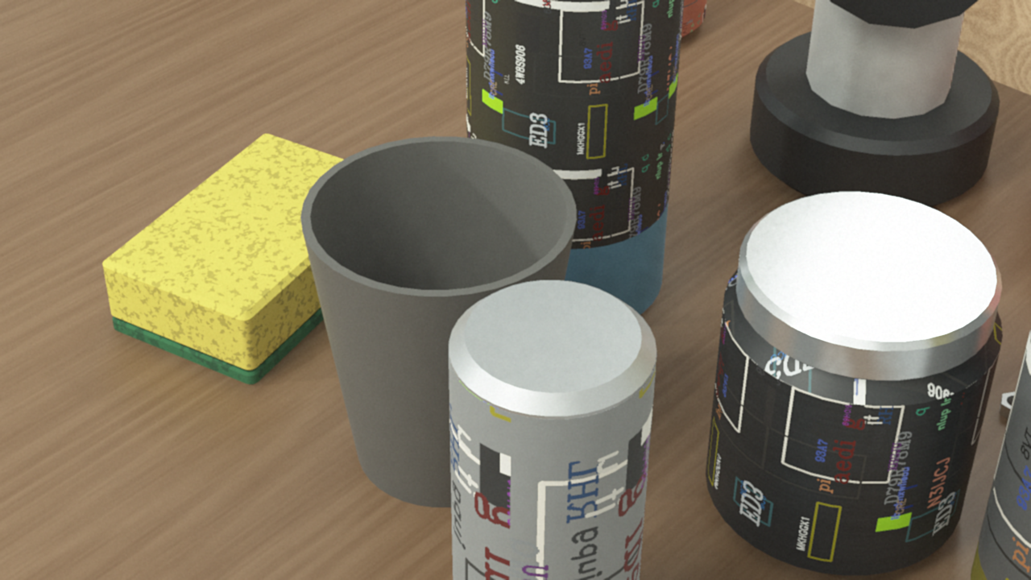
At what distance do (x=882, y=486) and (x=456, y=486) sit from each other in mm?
142

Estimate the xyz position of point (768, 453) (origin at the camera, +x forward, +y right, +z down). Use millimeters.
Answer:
(530, 77, 50)

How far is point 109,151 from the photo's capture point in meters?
0.745

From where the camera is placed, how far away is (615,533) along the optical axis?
0.455 m

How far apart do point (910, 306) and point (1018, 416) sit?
4.4 centimetres

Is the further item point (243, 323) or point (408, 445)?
point (243, 323)

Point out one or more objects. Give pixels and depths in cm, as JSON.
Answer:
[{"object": "sponge", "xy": [226, 266], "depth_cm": 62.7}]

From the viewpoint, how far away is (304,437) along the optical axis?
0.604 meters

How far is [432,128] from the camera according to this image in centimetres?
76.1

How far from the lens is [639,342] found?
0.436m

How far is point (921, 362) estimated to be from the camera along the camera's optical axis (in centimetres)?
49.9

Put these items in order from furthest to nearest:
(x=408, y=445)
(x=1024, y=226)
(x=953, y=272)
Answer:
(x=1024, y=226) → (x=408, y=445) → (x=953, y=272)

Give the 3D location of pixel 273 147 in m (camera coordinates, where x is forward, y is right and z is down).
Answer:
(0.688, -0.096, -0.057)

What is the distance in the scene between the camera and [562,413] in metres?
0.421

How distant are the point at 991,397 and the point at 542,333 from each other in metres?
0.249

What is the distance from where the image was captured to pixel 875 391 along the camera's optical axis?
503mm

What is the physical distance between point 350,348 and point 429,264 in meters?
0.066

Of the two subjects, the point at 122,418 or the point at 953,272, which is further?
the point at 122,418
